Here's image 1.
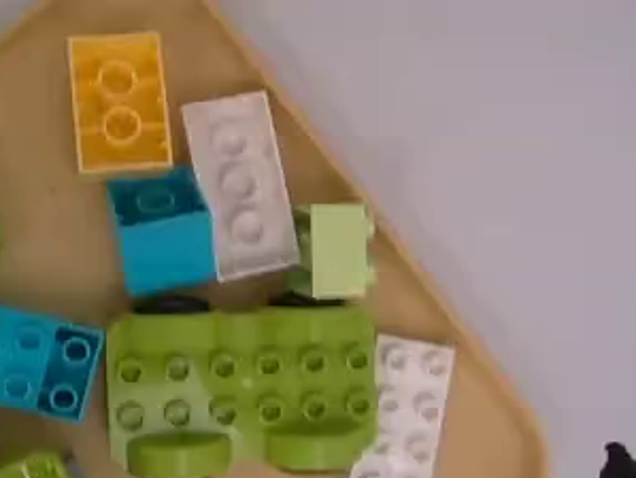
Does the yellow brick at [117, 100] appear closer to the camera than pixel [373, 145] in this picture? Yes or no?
Yes.
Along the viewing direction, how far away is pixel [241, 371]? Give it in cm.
Roughly 29.1 cm.
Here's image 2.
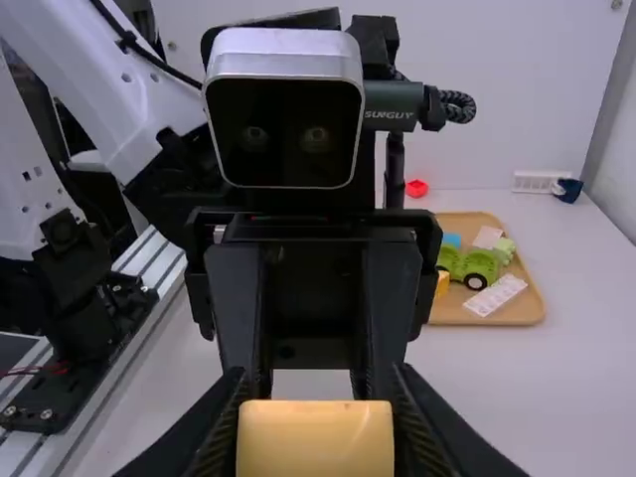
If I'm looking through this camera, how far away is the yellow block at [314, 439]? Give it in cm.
Roughly 7.8 cm.
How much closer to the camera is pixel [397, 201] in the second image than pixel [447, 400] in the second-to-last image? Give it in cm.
16.4 cm.
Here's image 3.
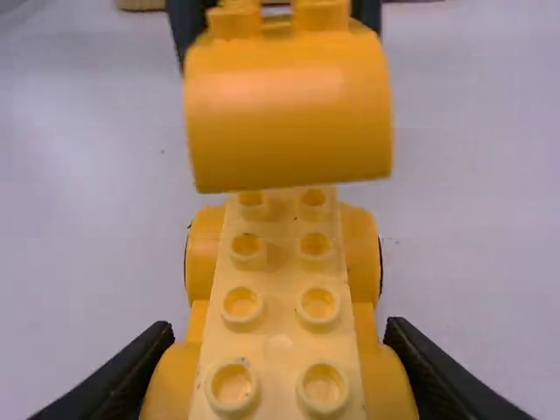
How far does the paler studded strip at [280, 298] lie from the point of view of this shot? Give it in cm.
Roughly 7.5 cm.
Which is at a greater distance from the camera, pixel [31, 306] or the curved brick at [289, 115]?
Pixel [31, 306].
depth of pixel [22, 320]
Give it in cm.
Roughly 11.6 cm.
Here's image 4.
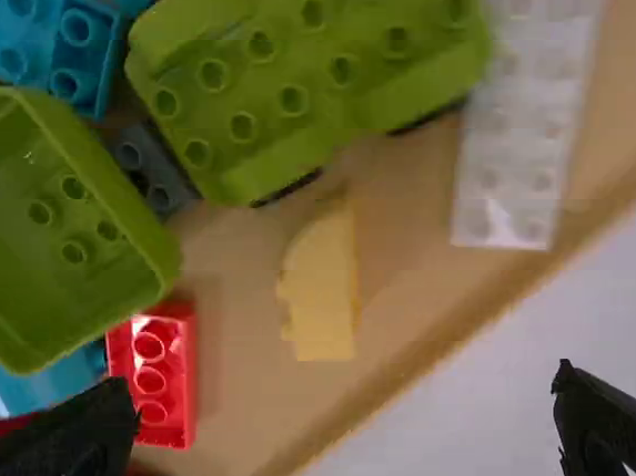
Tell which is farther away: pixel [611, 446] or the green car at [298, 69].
The green car at [298, 69].
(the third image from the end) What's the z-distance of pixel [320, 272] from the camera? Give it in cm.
Roughly 14.4 cm.
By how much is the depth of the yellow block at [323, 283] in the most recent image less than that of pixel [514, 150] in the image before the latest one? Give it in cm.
3.7 cm.
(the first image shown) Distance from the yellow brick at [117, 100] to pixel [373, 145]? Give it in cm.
Roughly 10.4 cm.
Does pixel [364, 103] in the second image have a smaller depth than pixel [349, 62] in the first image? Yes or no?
Yes.
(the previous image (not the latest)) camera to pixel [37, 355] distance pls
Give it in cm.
Roughly 10.7 cm.
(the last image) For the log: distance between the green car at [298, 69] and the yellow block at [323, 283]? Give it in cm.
Roughly 6.4 cm.
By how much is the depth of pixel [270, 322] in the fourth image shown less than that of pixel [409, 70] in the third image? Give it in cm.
6.2 cm.
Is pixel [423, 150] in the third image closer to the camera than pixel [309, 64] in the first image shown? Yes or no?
Yes.
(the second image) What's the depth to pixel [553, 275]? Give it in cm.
Roughly 54.6 cm.
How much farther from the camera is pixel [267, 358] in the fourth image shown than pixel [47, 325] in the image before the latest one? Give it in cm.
6.9 cm.
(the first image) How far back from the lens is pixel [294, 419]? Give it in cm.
Roughly 29.7 cm.
